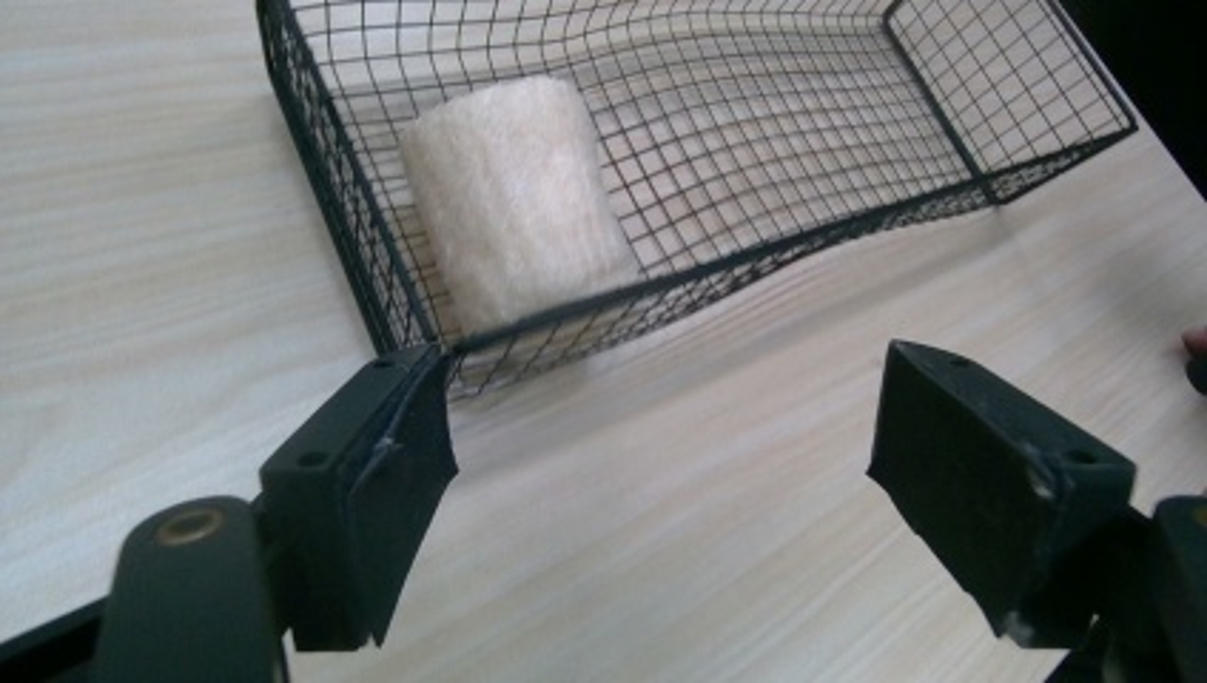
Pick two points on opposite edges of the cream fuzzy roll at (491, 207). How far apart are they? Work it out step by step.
Actual size ≈ 5.7 cm
Endpoints: (426, 229), (599, 171)
Apparent size = √((599 − 426)² + (229 − 171)²) = 182 px
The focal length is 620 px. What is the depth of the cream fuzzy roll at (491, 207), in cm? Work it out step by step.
Depth = focal length × actual size / apparent size = 620 × 5.7 / 182 = 19.4 cm
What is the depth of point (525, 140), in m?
0.187
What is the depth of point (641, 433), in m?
0.239
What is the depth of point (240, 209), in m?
0.211
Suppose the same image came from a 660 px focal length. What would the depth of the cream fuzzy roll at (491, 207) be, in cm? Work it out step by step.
Depth = focal length × actual size / apparent size = 660 × 5.7 / 182 = 20.7 cm
